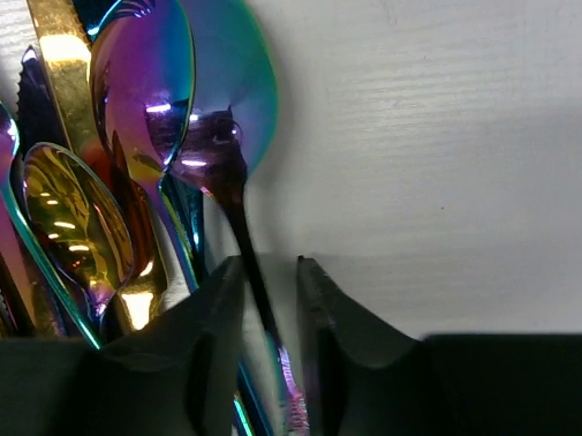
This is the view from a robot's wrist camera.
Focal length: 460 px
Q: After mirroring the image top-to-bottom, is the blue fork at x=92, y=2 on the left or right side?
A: left
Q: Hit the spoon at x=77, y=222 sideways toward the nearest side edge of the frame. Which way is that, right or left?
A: left
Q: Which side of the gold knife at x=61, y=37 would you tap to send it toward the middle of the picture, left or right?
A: left
